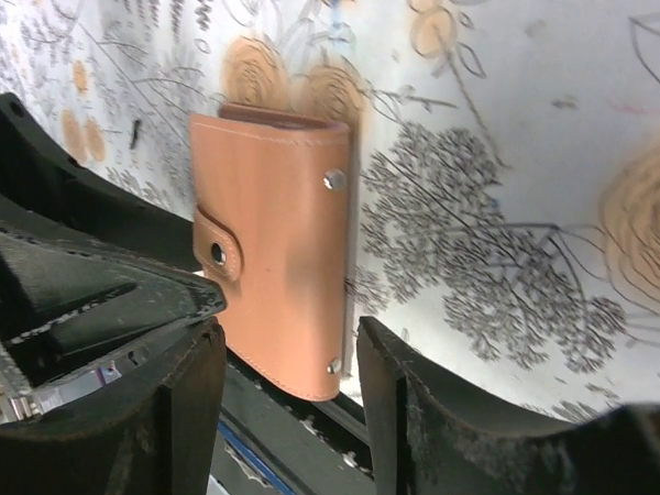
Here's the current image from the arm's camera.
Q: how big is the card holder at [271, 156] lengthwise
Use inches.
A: 4.2 inches
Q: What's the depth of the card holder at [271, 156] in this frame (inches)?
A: 6.1 inches
